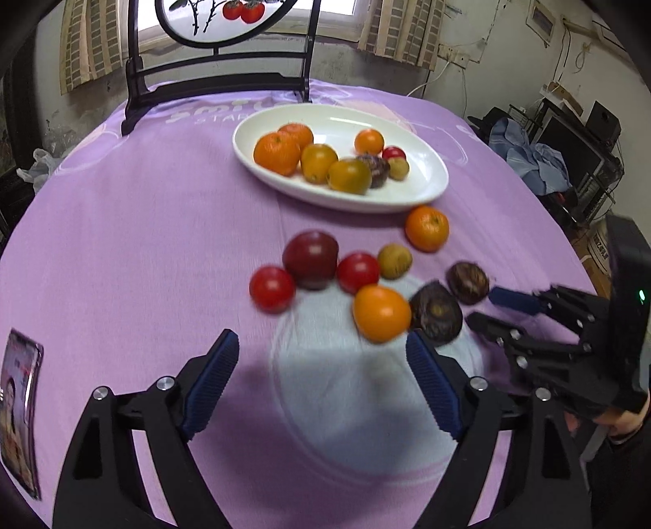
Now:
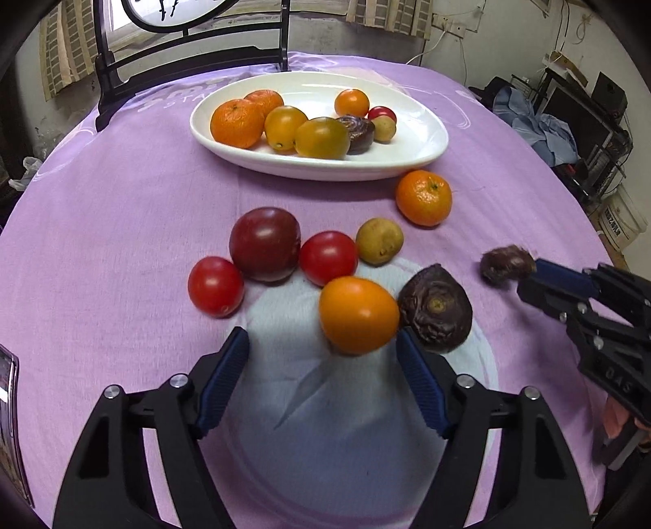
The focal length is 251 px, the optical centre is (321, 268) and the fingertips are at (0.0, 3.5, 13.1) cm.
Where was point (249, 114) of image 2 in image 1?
[289, 147]
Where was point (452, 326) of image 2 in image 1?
[448, 326]
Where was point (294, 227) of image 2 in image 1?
[335, 247]
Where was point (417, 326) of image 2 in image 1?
[423, 325]
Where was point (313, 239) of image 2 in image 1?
[348, 257]
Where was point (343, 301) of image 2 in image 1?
[372, 304]
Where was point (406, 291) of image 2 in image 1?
[415, 299]
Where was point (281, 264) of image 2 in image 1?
[326, 275]
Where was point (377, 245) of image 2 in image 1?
[394, 265]
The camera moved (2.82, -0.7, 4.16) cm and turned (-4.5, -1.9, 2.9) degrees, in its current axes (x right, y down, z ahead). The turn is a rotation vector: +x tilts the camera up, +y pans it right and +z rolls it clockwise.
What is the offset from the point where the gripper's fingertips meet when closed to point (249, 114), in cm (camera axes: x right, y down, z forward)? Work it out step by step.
In image 1: (289, 147)
Lens distortion: too large to triangulate
Depth by eye ≈ 16.7 cm
Right of the camera ≈ -5.8 cm
Down from the camera ≈ -12.2 cm
Offset = (right, down, depth) - fingertips = (-5.8, -12.2, 16.7) - (0.0, 3.5, 13.1) = (-5.8, -15.7, 3.6) cm
If I closed now, would that point be between the fingertips? no
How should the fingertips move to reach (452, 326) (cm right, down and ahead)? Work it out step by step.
In image 1: (448, 326)
Lens distortion: large, but it mostly cancels out here
Without the rotation = (448, 326) rotated by (4.5, 1.9, -2.9) degrees = (459, 300)
Shift in y = 300 - 326 = -26 px
Pixels from centre = 300 - 268 = 32 px
Depth = (focal length × move down - pixels from centre × move ahead) / shift = (251 × (-0.7) - 32 × 4.16) / (-26) = (-175.7 - 133.12) / (-26) = -308.82 / (-26) = 11.9 cm
Right of the camera ≈ 7.0 cm
Down from the camera ≈ 3.2 cm
Offset = (right, down, depth) - fingertips = (7.0, 3.2, 11.9) - (0.0, 3.5, 13.1) = (7.0, -0.3, -1.2) cm
If I closed now, would that point be between the fingertips? no
